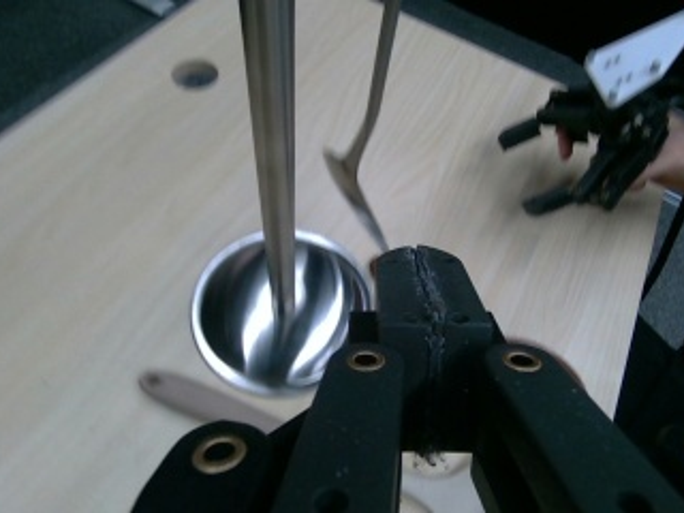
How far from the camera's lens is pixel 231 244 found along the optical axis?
41.2cm

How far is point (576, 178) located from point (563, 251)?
102mm

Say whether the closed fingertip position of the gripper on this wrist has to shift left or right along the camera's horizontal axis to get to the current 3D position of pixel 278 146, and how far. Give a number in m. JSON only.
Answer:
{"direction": "left", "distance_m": 0.046}

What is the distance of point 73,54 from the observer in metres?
1.48

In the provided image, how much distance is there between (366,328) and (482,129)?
0.48 m

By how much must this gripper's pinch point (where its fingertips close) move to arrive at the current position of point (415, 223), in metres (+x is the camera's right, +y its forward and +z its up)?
(0.054, 0.334, 0.040)

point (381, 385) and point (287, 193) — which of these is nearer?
point (381, 385)

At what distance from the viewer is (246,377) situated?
14.08 inches

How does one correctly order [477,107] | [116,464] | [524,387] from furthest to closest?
[477,107] → [116,464] → [524,387]

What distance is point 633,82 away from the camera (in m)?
0.33

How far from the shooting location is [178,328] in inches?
14.87

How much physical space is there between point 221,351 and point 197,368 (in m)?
0.02

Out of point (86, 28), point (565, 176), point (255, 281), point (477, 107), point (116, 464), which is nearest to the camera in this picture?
point (116, 464)

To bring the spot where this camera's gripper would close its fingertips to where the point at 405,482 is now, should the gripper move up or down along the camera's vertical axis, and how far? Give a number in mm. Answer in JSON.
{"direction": "down", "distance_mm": 155}

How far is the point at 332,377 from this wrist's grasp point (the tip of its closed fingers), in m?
0.05

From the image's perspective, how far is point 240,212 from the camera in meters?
0.44

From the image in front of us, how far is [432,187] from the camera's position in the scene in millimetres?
470

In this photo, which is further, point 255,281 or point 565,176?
point 565,176

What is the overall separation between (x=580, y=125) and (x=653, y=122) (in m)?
0.07

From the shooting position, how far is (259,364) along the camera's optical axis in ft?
1.19

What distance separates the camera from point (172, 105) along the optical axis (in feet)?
1.63

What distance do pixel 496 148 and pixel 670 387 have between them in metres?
0.32

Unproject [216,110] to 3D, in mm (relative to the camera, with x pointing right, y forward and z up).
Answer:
(-131, 499, 155)

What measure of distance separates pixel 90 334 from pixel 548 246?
409mm

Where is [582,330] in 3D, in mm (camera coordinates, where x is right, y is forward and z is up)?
(216, 401, -66)

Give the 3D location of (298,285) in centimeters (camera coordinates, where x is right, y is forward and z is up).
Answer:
(-3.6, 39.6, -2.4)

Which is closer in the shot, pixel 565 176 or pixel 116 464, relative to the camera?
pixel 116 464
